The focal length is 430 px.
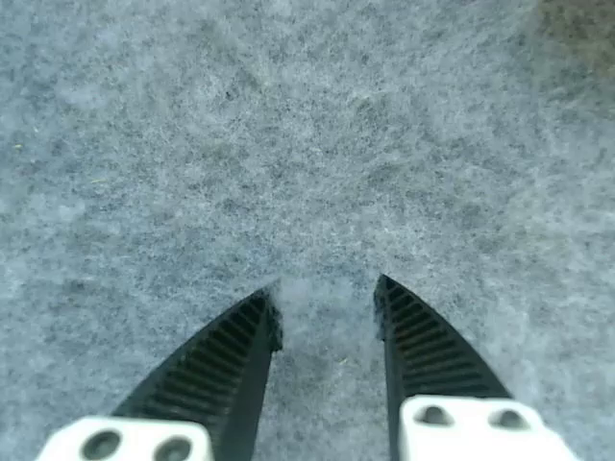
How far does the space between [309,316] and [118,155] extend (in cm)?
7.8

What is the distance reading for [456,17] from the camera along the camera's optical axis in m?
0.132

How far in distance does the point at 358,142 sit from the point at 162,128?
0.200 feet

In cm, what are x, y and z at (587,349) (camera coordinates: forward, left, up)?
(12.6, -8.2, -3.5)

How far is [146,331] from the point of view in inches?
5.29

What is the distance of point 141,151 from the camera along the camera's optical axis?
136 millimetres

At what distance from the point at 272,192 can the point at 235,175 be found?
0.013 metres

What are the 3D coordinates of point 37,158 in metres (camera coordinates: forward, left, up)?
(0.138, 0.085, 0.022)

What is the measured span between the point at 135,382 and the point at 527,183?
0.132 meters

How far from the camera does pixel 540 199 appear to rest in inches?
5.06

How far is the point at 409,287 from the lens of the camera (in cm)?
13.0

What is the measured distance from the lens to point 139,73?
0.449ft

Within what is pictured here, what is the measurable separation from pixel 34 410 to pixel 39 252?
0.049 meters

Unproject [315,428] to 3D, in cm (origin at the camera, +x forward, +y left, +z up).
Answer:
(13.0, -0.3, -5.9)

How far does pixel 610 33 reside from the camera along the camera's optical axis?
0.424ft

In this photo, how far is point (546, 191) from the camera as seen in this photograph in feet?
0.422

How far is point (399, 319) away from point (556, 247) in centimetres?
5.6

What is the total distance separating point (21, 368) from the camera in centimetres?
13.5
